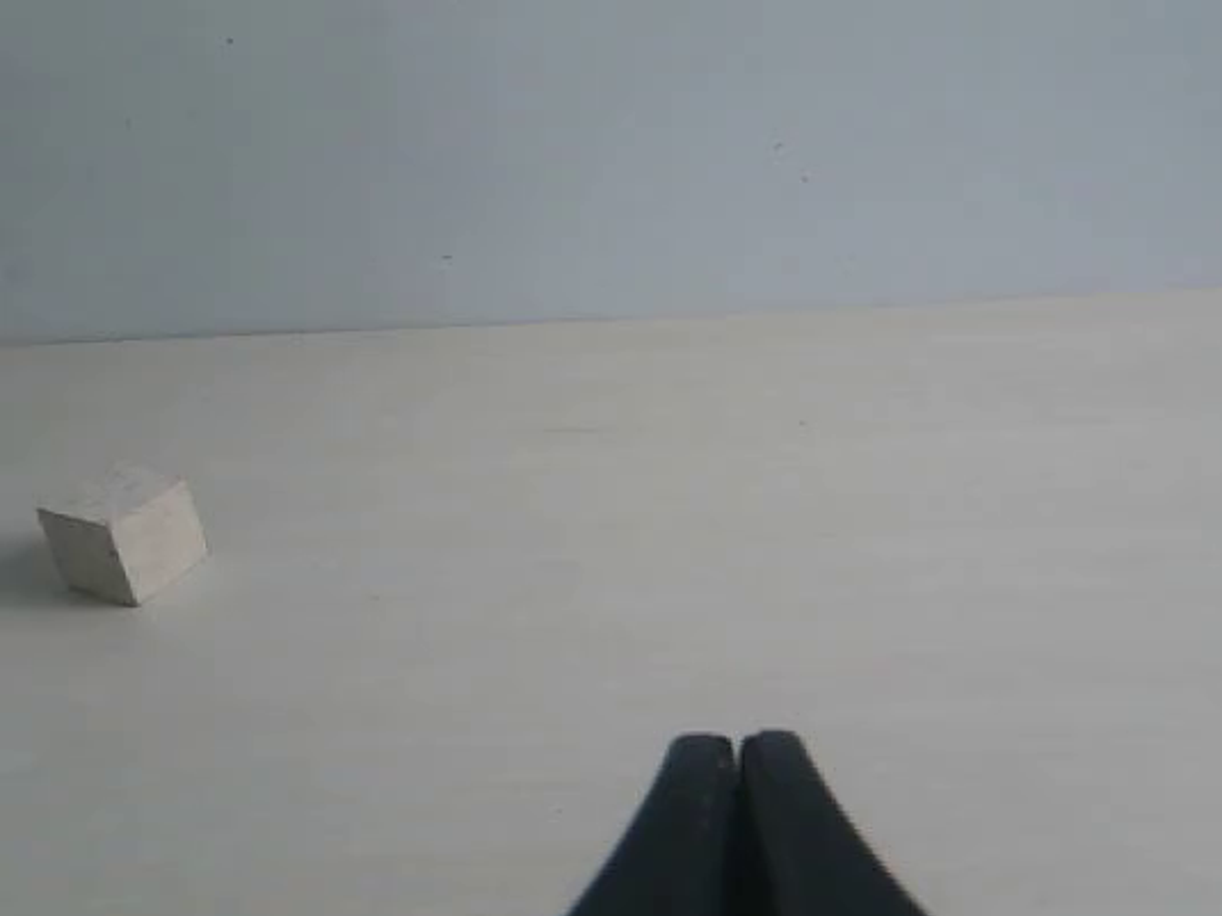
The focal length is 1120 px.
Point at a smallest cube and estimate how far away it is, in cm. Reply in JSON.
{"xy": [124, 537], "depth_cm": 43.7}
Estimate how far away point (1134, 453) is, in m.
0.540
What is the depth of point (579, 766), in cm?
37.3
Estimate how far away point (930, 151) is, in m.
0.640
